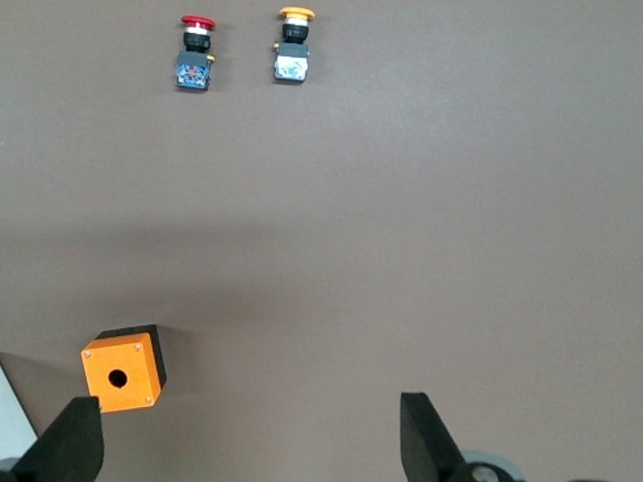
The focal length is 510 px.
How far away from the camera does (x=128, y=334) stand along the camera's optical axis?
1.992 feet

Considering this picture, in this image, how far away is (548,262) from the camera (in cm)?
64.2

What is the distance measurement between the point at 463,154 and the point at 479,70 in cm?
9.8

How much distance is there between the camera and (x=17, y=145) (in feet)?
1.889

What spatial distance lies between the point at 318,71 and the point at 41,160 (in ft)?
1.139

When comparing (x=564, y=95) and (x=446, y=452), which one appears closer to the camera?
(x=446, y=452)

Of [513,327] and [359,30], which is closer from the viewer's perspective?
[359,30]

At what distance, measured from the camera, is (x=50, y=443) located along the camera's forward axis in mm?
119

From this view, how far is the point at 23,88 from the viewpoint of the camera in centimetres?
56.4

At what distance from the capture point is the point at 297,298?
0.632 meters

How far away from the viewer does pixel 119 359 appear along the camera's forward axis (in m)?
0.565

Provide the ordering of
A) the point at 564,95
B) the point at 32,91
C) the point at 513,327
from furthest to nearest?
the point at 513,327 > the point at 564,95 > the point at 32,91

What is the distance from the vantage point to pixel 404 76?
0.590m

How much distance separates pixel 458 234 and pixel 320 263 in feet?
0.559

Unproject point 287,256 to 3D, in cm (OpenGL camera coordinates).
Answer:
(-4.3, -1.9, -62.1)

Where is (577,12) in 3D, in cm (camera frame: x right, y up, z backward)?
(29.2, 26.2, -58.8)

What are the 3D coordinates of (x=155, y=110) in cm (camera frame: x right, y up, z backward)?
(-19.5, 15.3, -57.9)

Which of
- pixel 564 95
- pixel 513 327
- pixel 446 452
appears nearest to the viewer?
pixel 446 452

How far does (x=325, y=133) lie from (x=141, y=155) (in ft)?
0.722

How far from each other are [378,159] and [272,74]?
15.9cm

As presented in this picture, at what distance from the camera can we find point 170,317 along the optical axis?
0.626m

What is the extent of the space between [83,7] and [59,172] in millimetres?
194
